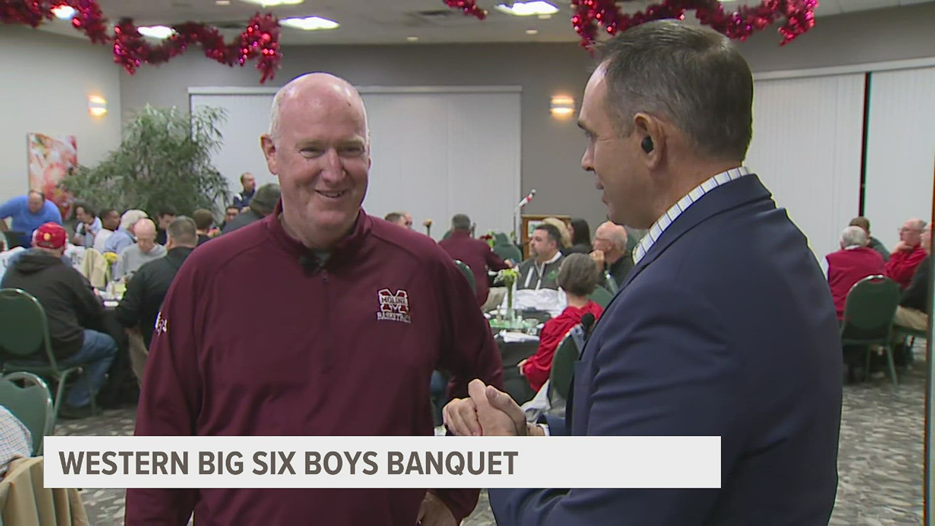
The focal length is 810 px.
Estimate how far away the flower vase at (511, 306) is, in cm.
523.4
